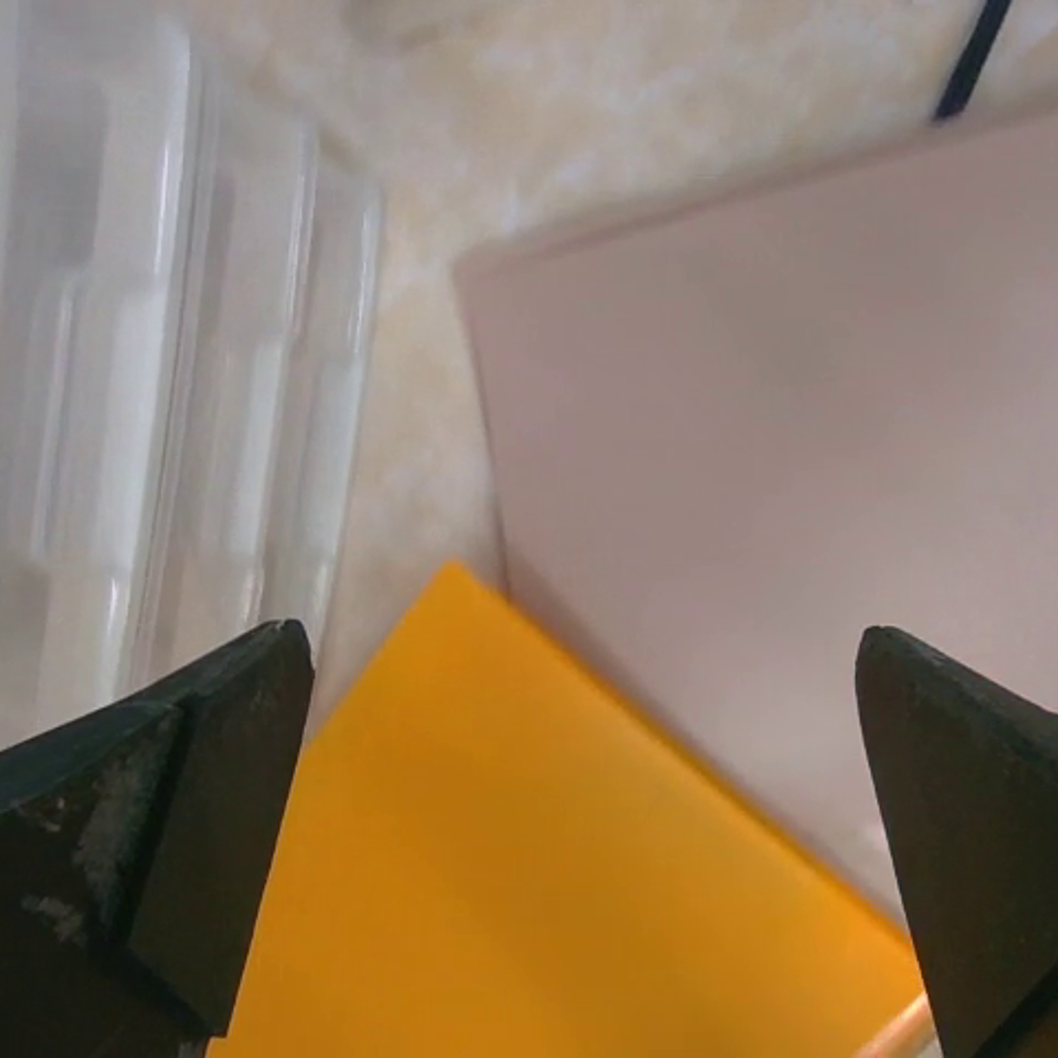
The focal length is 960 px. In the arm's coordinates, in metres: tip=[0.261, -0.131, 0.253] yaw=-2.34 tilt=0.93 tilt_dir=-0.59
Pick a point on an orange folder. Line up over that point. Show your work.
Orange folder: at (536, 898)
Going straight down, the gripper lands at: (715, 600)
Gap right in the image: about -0.067 m
Gap up in the image: about -0.115 m
Image right, in the arm's axes = (cos(yaw), sin(yaw)) = (cos(-2.34), sin(-2.34)) = (-0.696, -0.718)
Image up, in the arm's axes = (-sin(yaw), cos(yaw)) = (0.718, -0.696)
Move = gap right * image right + gap up * image up = -0.067 * (-0.696, -0.718) + (-0.115) * (0.718, -0.696) = (-0.036, 0.128) m
Goal = tip + move = (0.261, -0.131) + (-0.036, 0.128) = (0.225, -0.003) m
Length of the move = sqrt((-0.036)^2 + 0.128^2) = 0.133 m
Lined up before moving (within 0.02 m)? 0.133 >= 0.02, so no
